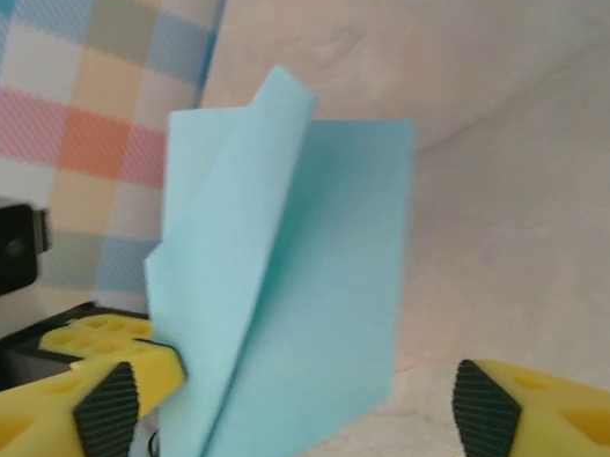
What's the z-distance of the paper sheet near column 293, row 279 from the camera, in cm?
Approximately 16.5 cm.

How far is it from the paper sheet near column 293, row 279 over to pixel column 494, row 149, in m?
I'd say 0.181 m.

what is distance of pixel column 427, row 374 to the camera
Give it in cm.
29.6 cm or so.

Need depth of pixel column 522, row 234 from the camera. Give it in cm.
About 26.1 cm from the camera.

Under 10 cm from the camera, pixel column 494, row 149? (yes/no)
No

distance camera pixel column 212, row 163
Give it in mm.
It's 166 mm away.

